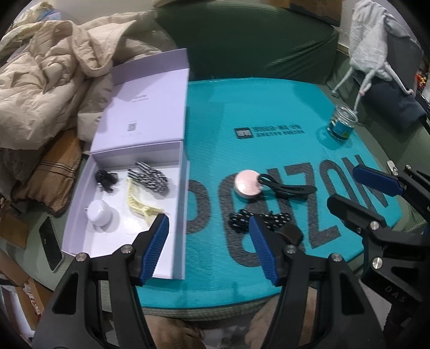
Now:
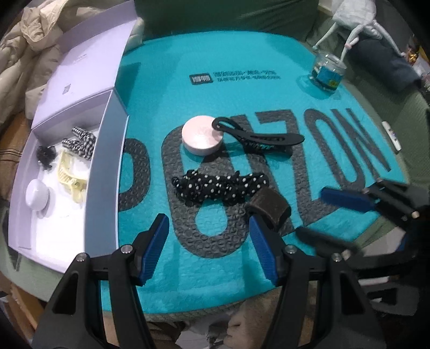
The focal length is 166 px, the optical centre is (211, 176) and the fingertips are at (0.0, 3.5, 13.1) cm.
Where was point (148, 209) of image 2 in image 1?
[209, 233]
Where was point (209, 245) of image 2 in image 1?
[250, 258]
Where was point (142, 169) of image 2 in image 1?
[204, 205]
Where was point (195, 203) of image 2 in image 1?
[242, 230]
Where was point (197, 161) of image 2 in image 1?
[244, 202]
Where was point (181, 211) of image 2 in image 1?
[232, 236]
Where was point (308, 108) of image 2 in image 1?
[323, 159]
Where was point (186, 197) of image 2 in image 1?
[237, 226]
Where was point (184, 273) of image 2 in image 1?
[232, 276]
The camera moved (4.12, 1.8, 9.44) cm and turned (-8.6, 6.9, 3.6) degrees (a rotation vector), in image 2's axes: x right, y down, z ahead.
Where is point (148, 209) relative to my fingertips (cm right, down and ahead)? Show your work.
Same point in image 1: (209, 233)
Lens distortion: too large to triangulate
Estimated depth ≈ 17.8 cm
Right of the camera ≈ -7.3 cm
Down from the camera ≈ 3.7 cm
From the fingertips = (right, down, depth) - fingertips = (-7.3, 3.7, 17.8) - (0.0, 3.5, 13.1) = (-7.3, 0.2, 4.7) cm
Between the fingers? no
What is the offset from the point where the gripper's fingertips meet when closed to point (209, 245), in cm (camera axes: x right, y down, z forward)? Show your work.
Same point in image 1: (250, 258)
Lens distortion: too large to triangulate
Estimated depth ≈ 16.2 cm
Right of the camera ≈ -0.2 cm
Down from the camera ≈ 7.1 cm
From the fingertips = (right, down, depth) - fingertips = (-0.2, 7.1, 16.2) - (0.0, 3.5, 13.1) = (-0.2, 3.6, 3.1) cm
Between the fingers? no
